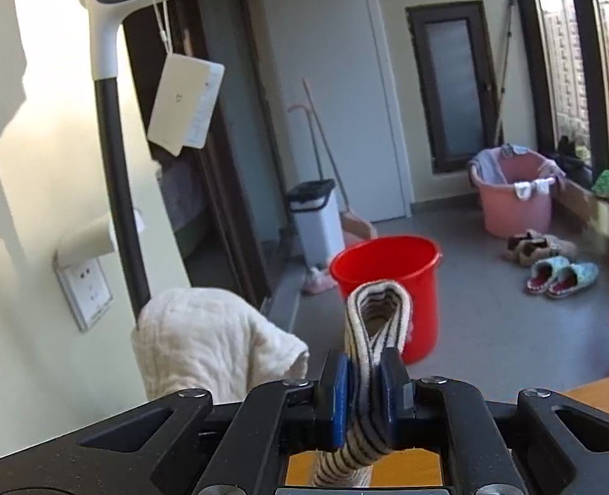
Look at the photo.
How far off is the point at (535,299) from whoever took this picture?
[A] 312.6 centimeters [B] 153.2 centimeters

[B] 153.2 centimeters

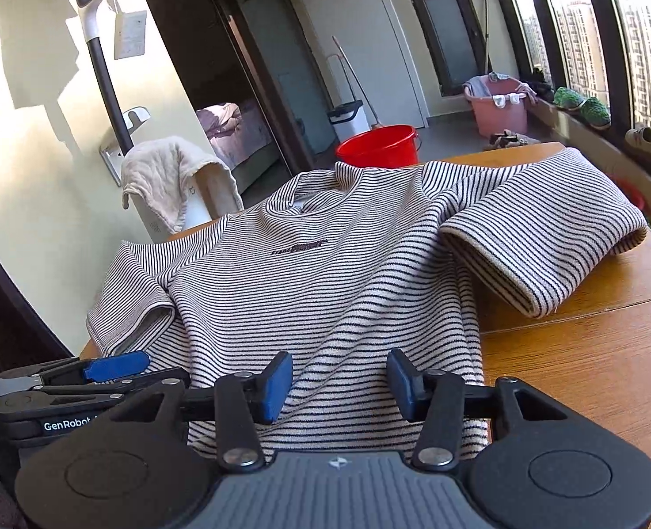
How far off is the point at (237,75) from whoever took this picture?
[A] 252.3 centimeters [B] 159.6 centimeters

[B] 159.6 centimeters

